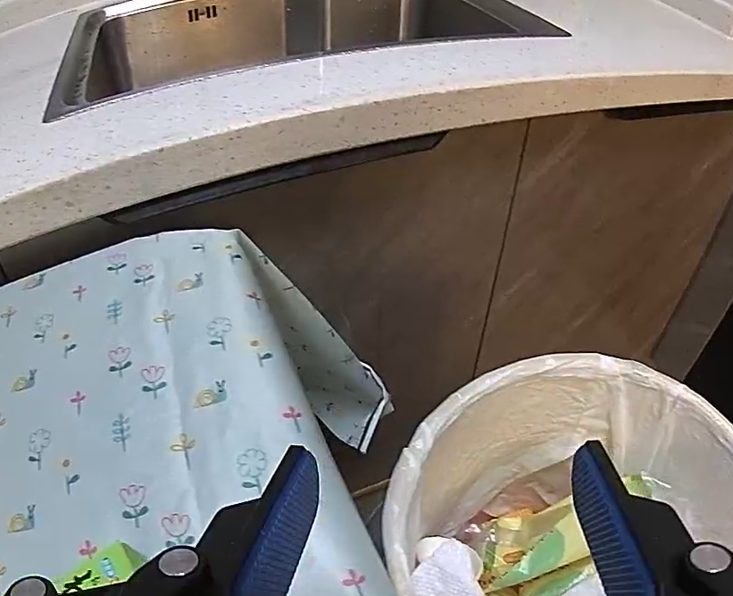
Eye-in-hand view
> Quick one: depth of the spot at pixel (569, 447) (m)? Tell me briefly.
It's 0.387 m away.
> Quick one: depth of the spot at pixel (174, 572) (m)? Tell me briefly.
It's 0.075 m away.
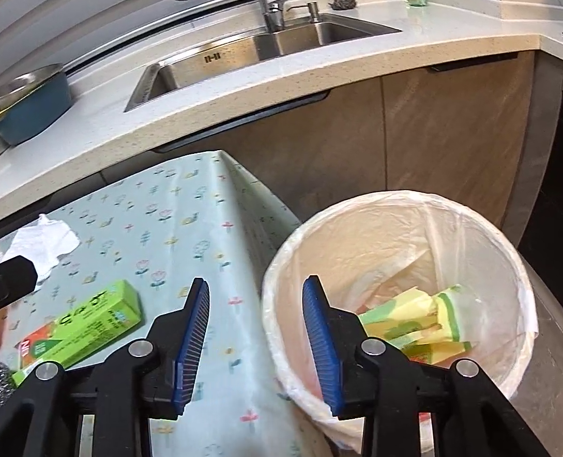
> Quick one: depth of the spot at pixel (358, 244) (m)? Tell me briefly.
It's 0.366 m away.
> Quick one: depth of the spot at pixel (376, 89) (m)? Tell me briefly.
It's 0.504 m away.
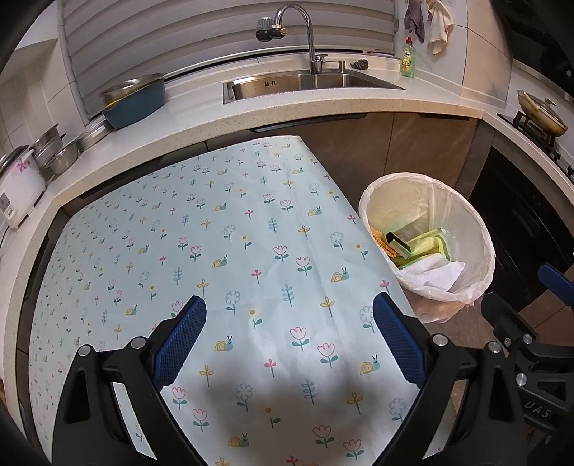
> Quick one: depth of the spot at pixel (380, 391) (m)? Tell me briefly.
It's 0.142 m away.
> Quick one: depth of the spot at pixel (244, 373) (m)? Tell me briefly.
It's 0.167 m away.
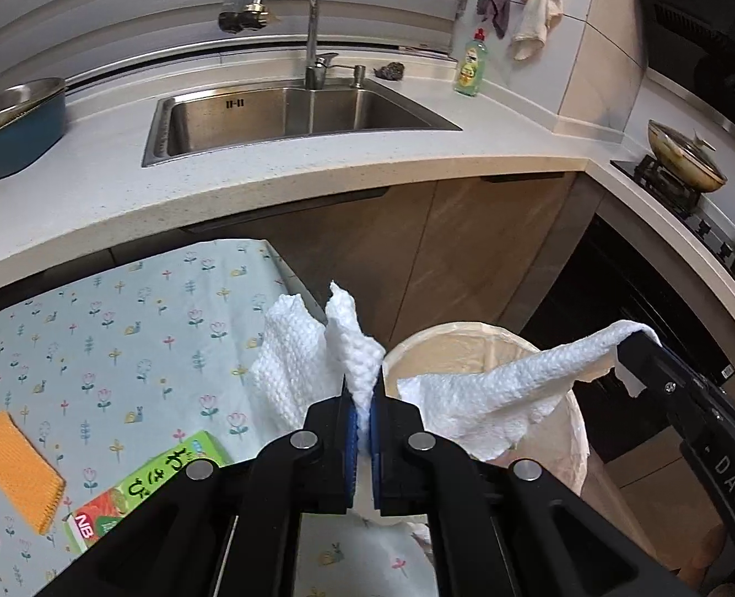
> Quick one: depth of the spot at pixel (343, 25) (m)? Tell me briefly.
It's 0.747 m away.
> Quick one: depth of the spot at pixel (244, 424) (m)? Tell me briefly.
It's 0.246 m away.
